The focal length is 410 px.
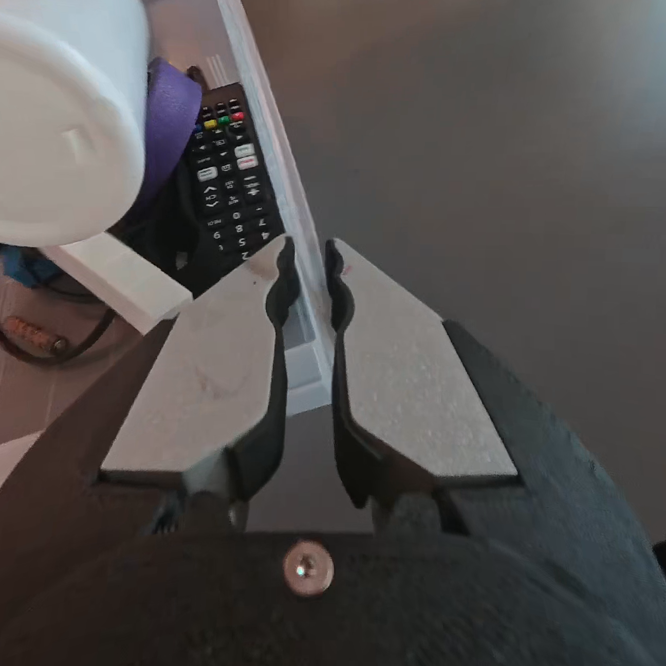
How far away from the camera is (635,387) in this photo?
0.567 ft

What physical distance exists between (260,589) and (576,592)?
0.128 feet

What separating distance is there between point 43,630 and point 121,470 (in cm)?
2.1

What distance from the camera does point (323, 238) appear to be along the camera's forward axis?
23.0cm

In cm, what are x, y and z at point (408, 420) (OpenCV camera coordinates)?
(1.3, 1.4, 7.6)

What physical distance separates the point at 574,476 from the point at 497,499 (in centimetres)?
1.4

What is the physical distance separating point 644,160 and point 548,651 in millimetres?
249

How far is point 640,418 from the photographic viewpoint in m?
0.17

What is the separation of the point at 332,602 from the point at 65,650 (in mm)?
29

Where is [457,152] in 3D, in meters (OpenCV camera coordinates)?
(0.073, -0.109, 0.239)

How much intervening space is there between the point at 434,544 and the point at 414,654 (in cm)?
1.2

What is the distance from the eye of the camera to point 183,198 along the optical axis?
0.664ft

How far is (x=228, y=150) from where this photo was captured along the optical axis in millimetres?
224

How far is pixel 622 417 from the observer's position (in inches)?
6.68

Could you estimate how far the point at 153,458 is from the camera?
0.223ft

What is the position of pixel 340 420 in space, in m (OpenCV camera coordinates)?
(0.001, 0.015, 0.076)

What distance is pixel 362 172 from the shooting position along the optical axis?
0.24 m

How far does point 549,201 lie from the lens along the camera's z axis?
214 mm
